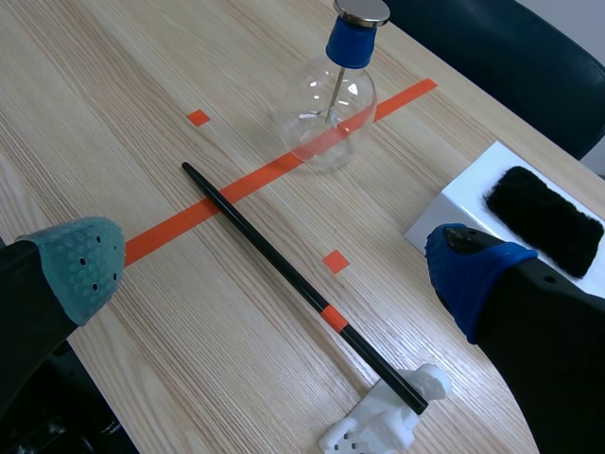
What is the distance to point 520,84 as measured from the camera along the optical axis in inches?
22.08

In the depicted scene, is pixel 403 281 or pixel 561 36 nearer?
pixel 403 281

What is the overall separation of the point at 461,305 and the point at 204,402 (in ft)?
0.75

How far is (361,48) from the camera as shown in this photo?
1.011ft

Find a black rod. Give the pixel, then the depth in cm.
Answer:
[294, 278], 30.4 cm

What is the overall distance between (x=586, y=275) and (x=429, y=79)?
354mm

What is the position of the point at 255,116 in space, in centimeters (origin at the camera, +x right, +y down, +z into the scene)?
(-6.0, -12.3, 42.1)

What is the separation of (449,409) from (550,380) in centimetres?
26.2

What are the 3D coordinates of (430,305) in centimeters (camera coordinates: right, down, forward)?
(11.3, 7.5, 34.1)

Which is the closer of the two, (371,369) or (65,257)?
(65,257)

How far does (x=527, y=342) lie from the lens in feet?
0.25

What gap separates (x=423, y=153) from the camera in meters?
0.45

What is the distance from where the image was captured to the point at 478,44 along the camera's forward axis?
58.4 cm

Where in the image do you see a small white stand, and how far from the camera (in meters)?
(383, 420), 0.233 meters

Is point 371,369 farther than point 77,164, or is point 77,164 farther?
point 77,164

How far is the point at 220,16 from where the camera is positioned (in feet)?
1.66

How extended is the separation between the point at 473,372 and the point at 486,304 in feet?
0.89

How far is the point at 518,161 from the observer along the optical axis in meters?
0.35

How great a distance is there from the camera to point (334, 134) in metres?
0.36
